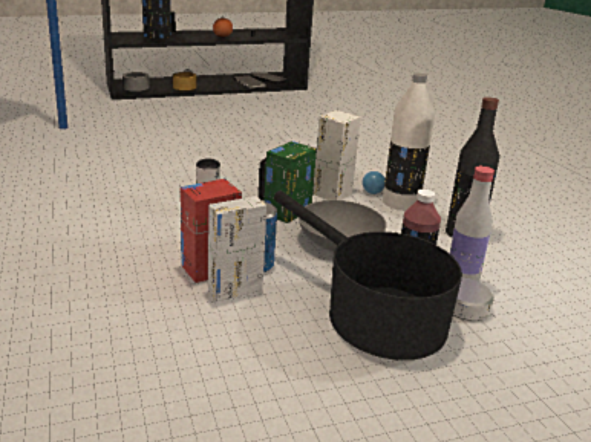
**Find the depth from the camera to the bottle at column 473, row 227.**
1.1 metres

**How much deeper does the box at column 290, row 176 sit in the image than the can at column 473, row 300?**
0.2 metres

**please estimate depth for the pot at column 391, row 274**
1.1 metres

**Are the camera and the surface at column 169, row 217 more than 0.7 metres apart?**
Yes

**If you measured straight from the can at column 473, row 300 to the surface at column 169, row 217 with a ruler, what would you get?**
0.6 metres

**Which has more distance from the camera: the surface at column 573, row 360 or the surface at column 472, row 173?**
The surface at column 472, row 173

